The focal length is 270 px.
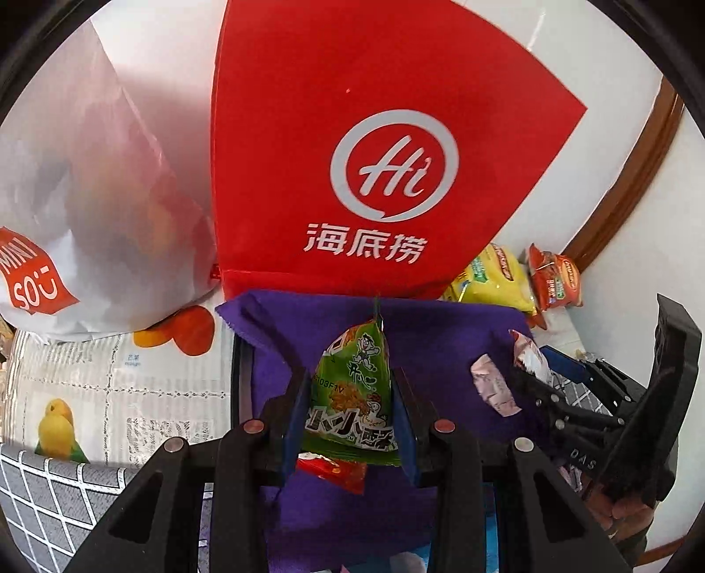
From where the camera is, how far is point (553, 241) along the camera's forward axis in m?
0.46

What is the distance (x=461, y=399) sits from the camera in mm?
240

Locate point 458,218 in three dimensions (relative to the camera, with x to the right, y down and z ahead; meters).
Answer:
(0.086, -0.068, 0.189)

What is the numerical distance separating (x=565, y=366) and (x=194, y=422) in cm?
31.5

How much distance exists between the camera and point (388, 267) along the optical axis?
22.5cm

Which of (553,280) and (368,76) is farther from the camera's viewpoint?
(553,280)

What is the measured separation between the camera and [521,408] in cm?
24.7

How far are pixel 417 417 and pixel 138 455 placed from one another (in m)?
0.20

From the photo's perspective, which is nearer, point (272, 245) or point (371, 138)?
point (371, 138)

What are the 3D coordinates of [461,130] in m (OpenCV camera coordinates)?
(0.069, -0.106, 0.128)

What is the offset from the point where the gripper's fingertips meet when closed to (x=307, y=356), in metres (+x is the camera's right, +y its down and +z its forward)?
(-0.034, 0.008, 0.096)

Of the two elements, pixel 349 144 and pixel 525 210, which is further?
pixel 525 210

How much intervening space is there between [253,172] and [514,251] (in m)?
0.49

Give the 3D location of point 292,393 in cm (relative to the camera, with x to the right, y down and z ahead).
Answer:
(-2.0, 3.2, 9.5)

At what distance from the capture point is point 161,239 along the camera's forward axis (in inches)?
6.12

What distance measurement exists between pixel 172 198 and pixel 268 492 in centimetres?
21.9

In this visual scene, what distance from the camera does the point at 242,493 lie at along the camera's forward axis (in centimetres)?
4.8

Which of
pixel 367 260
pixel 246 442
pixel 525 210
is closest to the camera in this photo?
pixel 246 442

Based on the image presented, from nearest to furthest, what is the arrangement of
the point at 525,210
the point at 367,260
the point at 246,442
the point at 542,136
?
the point at 246,442 → the point at 542,136 → the point at 367,260 → the point at 525,210

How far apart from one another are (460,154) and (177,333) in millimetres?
262

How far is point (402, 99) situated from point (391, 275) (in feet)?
0.49

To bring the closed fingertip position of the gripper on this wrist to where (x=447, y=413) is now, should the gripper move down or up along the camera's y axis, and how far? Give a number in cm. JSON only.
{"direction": "down", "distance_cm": 6.6}

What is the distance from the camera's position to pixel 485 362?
0.26 metres

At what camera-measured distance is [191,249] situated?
0.20 m

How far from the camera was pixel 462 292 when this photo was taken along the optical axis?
0.29 meters

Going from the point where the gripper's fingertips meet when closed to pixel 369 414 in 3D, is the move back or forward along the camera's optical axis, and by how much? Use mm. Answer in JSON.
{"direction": "back", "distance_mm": 27}

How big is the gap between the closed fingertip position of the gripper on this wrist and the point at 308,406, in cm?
2.9
